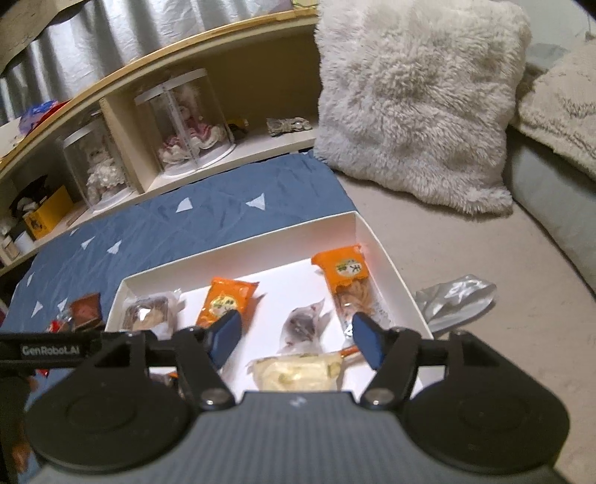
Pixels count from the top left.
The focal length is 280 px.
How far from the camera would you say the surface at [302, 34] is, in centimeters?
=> It's about 58.3 cm away.
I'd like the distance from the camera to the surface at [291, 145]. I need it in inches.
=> Depth: 21.8 in.
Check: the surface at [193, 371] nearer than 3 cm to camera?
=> No.
